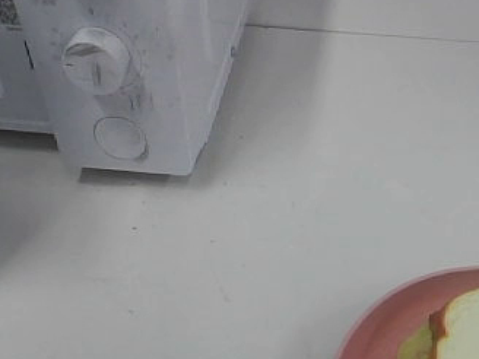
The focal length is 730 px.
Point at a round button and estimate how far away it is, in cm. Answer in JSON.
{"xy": [120, 136], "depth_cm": 50.1}
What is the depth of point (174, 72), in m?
0.461
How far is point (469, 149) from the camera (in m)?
0.581
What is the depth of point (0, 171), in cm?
54.2
